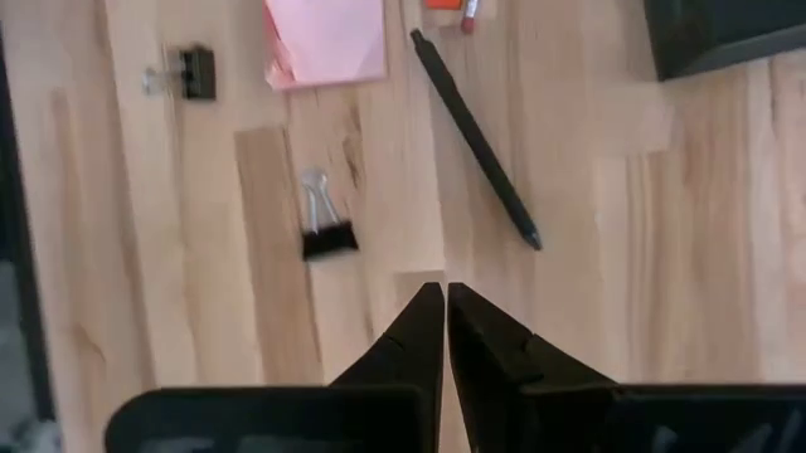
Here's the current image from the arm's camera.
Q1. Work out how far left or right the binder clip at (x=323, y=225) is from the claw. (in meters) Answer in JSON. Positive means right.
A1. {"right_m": -0.067}

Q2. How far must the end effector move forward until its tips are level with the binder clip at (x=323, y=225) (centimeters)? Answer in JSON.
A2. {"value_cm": 14.9}

